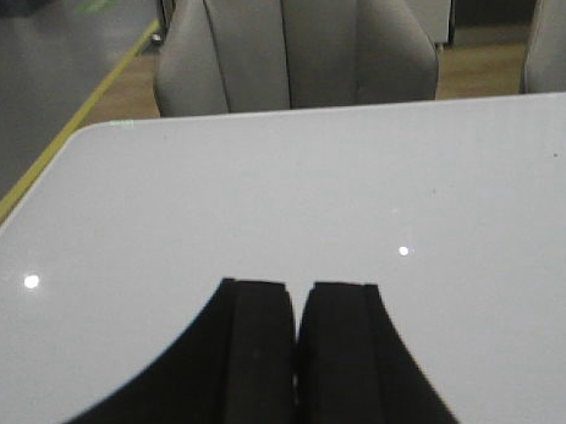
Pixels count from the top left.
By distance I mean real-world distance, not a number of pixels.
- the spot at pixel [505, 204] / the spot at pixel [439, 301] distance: 0.171 m
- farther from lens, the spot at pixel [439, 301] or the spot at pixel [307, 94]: The spot at pixel [307, 94]
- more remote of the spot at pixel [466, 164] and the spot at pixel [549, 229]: The spot at pixel [466, 164]
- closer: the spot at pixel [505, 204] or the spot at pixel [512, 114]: The spot at pixel [505, 204]
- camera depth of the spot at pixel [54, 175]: 0.757 m
